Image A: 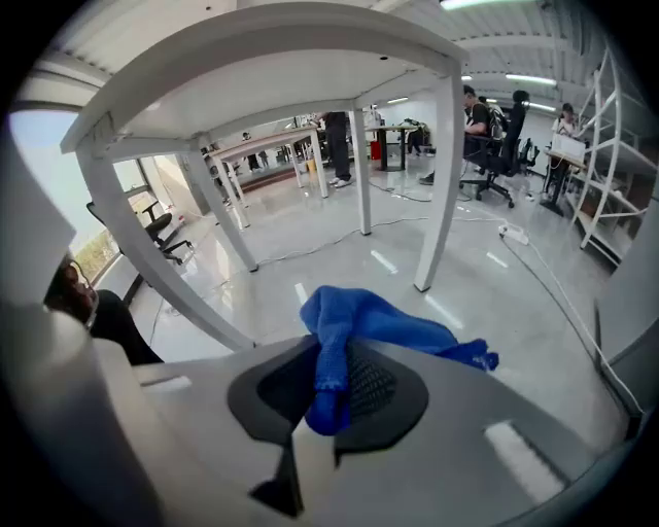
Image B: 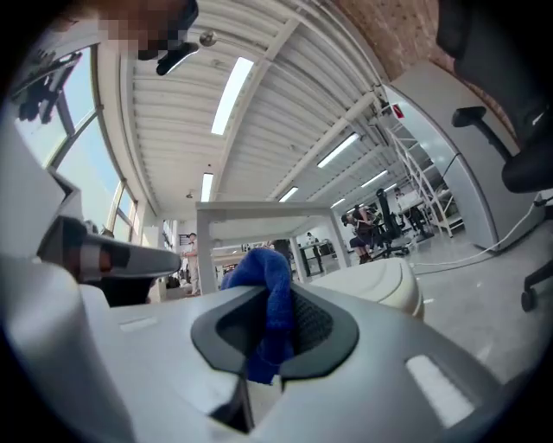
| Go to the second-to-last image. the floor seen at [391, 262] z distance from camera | 29 inches |
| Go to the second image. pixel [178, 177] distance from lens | 107 inches |
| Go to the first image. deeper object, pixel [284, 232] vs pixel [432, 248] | pixel [284, 232] |
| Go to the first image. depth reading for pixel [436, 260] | 19 inches |
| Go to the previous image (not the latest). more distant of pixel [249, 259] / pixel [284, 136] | pixel [284, 136] |
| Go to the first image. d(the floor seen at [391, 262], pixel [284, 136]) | 55 inches |
